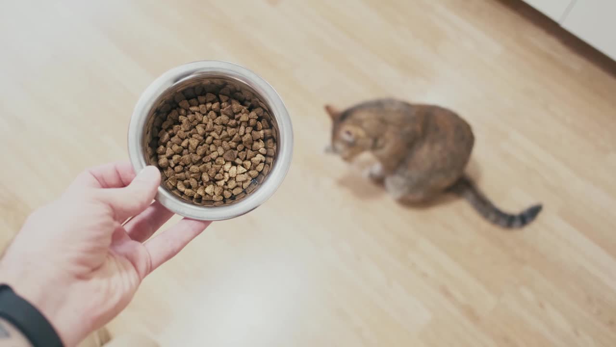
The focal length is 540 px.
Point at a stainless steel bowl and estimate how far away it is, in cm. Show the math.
Pixel: (192, 79)
Edges: (149, 86), (279, 184)
Apparent size = √((279 - 149)² + (184 - 86)²) = 163 px
Real size ≈ 14.0 cm
Depth = focal length × real size / apparent size = 540 × 14.0 / 163 = 46.4 cm
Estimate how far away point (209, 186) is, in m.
0.488
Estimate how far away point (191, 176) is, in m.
0.489
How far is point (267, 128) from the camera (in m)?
0.503
